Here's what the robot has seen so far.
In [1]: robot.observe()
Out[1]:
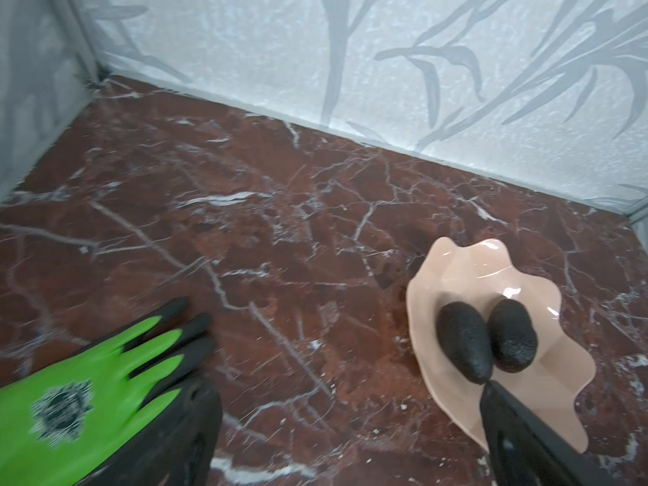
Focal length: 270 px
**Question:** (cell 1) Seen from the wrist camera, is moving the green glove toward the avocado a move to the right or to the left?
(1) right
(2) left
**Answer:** 1

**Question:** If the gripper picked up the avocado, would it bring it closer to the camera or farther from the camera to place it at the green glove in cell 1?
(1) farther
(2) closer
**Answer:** 2

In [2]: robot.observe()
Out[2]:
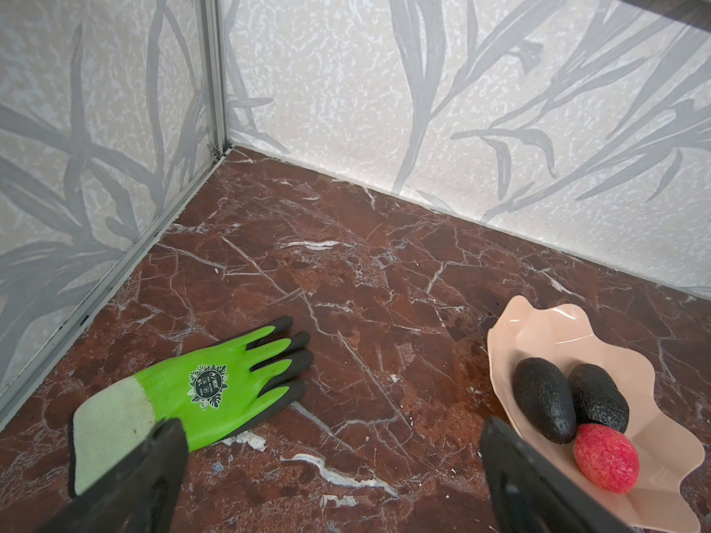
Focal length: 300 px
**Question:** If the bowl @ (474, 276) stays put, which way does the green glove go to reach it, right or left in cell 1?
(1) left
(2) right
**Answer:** 2

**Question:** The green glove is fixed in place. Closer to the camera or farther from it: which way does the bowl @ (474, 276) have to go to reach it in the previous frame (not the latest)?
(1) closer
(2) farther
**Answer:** 1

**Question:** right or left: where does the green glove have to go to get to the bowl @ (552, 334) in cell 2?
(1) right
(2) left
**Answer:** 1

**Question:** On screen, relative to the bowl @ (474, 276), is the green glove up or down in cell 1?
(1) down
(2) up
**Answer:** 1

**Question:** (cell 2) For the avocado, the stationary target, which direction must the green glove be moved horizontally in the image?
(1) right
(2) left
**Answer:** 1

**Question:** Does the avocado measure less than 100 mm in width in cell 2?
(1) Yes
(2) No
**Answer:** 1

